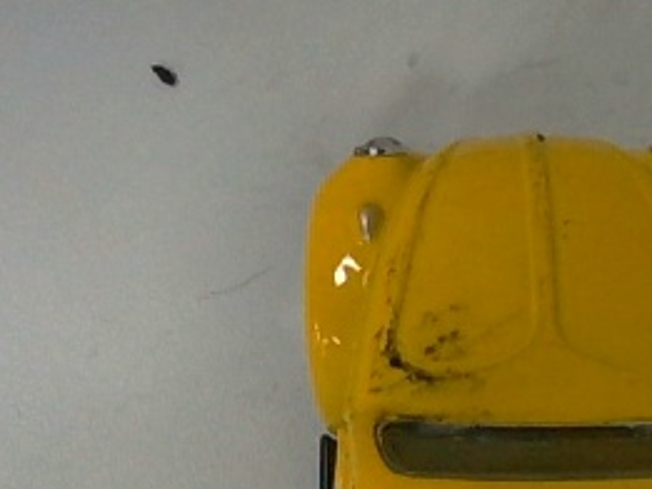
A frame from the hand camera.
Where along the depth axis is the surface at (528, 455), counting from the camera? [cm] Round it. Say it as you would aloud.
eight centimetres
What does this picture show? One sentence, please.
It shows the front part of a yellow model car with a rounded fender and dark marks near its windshield, resting on a light grey surface with a small dark speck off to the upper left.
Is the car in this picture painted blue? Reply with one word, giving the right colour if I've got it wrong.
Yellow
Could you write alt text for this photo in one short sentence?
A yellow toy car with dark smudges on its hood, seen from above on a pale grey surface.
